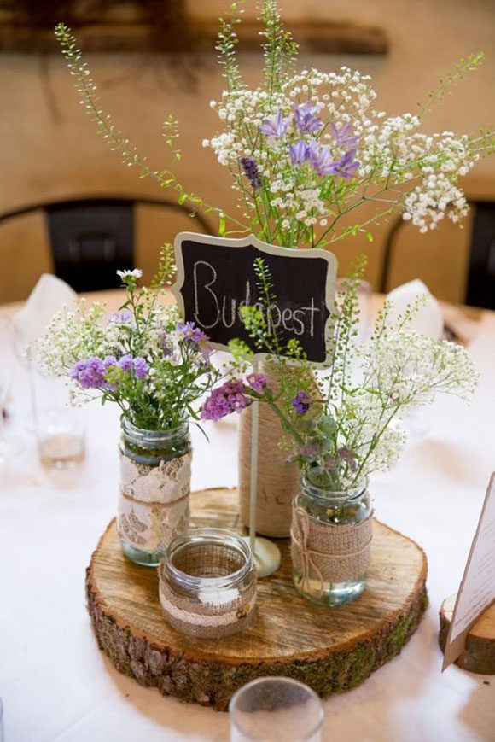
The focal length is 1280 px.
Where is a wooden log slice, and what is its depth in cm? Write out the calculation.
Location: (273, 628)
Edge pixels: (94, 625), (422, 615)
Apparent span = √((422 − 94)² + (625 − 615)²) = 328 px
Actual span ≈ 30.7 cm
Distance = focal length × actual span ÷ apparent span = 1280 × 30.7 ÷ 328 = 119.8 cm
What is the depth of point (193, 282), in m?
1.225
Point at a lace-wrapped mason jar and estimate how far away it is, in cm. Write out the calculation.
Location: (153, 491)
Edge pixels: (146, 564), (158, 431)
Apparent span = √((158 − 146)² + (564 − 431)²) = 134 px
Actual span ≈ 13.0 cm
Distance = focal length × actual span ÷ apparent span = 1280 × 13.0 ÷ 134 = 124.2 cm
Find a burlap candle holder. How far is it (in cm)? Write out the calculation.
Location: (208, 583)
Edge pixels: (206, 528), (209, 638)
Apparent span = √((209 − 206)² + (638 − 528)²) = 110 px
Actual span ≈ 10.1 cm
Distance = focal length × actual span ÷ apparent span = 1280 × 10.1 ÷ 110 = 117.5 cm
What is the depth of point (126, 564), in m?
1.285
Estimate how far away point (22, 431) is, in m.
1.594
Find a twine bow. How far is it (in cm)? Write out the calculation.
Location: (315, 554)
Edge pixels: (293, 511), (331, 581)
Apparent span = √((331 − 293)² + (581 − 511)²) = 80 px
Actual span ≈ 7.5 cm
Distance = focal length × actual span ÷ apparent span = 1280 × 7.5 ÷ 80 = 120.0 cm
